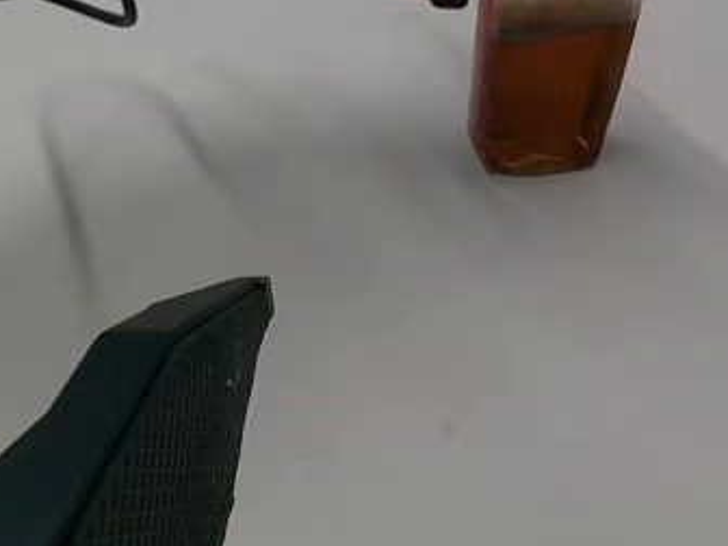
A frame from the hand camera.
Compare the depth of the spot at [150, 458] and the spot at [560, 347]. Which is farther?
spot at [560, 347]
Estimate the distance that separates the spot at [501, 144] and the spot at [150, 458]. Give it in metres. Just the number.
0.291
Work out how far the spot at [334, 219] is from the camera's viewpoint. Give it in metres. Just the number.
0.336
please estimate depth for the spot at [384, 185]
Give it in metres. Just the number.
0.351
